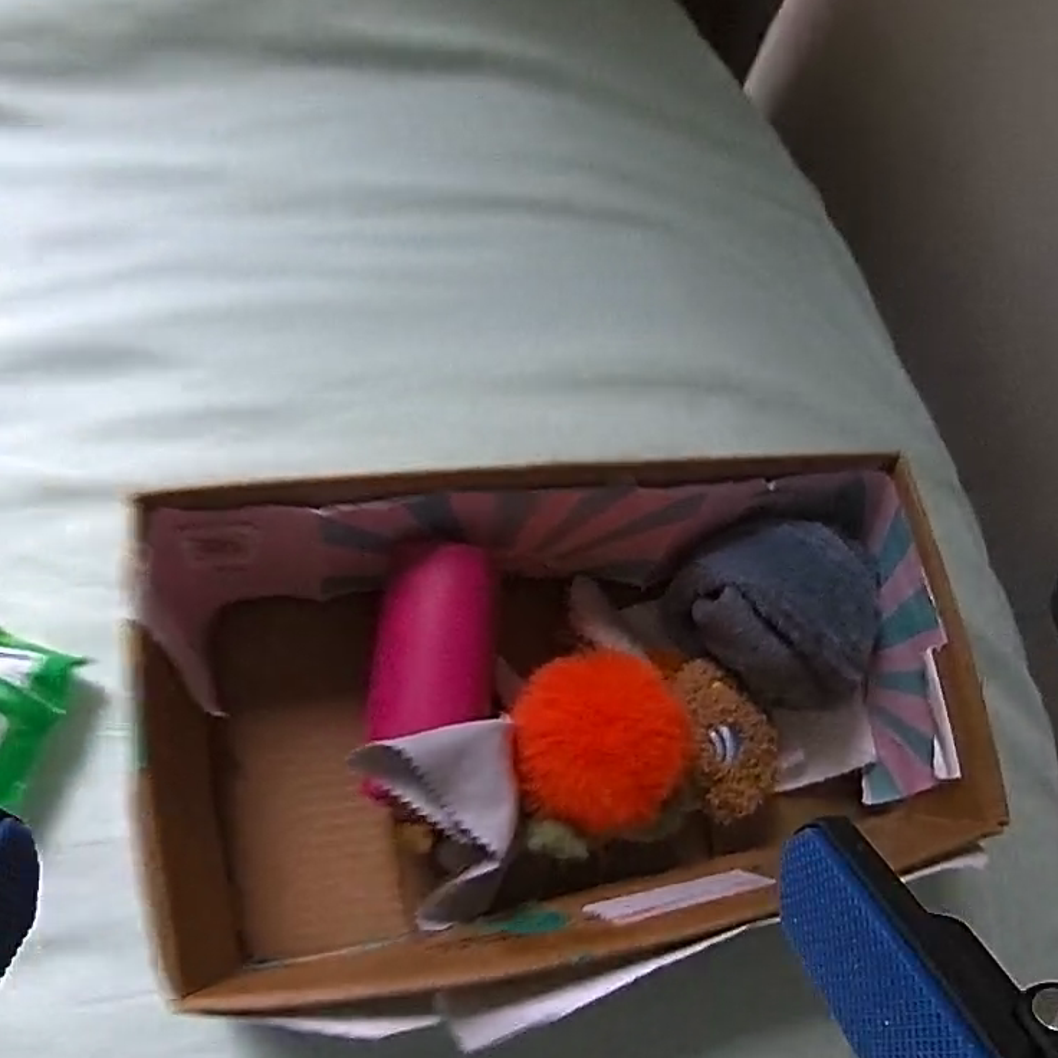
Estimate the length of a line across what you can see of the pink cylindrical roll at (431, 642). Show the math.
True span ≈ 4.5 cm
Edge pixels: (374, 640), (496, 646)
Span in the image = √((496 − 374)² + (646 − 640)²) = 122 px
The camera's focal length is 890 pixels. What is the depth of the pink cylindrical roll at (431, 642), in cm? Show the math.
Distance = focal length × true span ÷ span in the image = 890 × 4.5 ÷ 122 = 32.8 cm
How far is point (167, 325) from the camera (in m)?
0.43
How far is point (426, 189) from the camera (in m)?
0.48
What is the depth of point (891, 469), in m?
0.34
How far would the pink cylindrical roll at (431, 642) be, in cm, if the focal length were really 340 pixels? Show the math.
Distance = focal length × true span ÷ span in the image = 340 × 4.5 ÷ 122 = 12.5 cm
